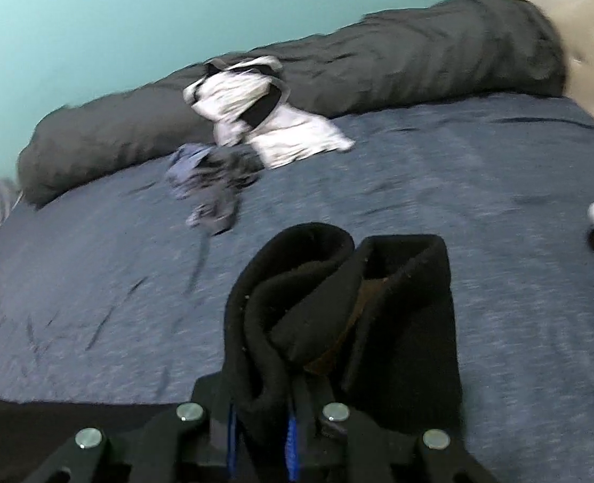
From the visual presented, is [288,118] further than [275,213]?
Yes

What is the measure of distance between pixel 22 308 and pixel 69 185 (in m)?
0.492

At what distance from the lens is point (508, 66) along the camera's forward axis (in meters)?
0.625

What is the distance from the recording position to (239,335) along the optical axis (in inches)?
3.78

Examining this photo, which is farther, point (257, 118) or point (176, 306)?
point (257, 118)

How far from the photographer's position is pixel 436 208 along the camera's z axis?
473mm

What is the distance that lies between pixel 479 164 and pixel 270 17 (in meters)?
0.761

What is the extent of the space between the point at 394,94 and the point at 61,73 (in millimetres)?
1147

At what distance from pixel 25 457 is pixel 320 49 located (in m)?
1.048

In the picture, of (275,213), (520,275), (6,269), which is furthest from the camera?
(6,269)

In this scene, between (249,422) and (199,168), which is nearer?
(249,422)

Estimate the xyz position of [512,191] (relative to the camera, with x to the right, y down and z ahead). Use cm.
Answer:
(35.9, -8.8, 45.5)

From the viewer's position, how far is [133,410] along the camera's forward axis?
315 millimetres

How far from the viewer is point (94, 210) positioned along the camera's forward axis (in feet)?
2.380

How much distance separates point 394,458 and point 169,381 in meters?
0.354

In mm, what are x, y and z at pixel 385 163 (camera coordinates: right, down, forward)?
(168, -147, 589)

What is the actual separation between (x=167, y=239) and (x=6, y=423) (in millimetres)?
432

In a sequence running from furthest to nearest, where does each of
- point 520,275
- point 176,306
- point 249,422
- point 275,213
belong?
point 275,213, point 176,306, point 520,275, point 249,422

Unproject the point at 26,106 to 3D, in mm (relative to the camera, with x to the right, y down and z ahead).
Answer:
(-1082, -593, 917)

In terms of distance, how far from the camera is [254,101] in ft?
2.418

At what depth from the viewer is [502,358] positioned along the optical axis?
0.933 feet

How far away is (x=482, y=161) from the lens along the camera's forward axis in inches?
20.84

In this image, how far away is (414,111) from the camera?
0.718m
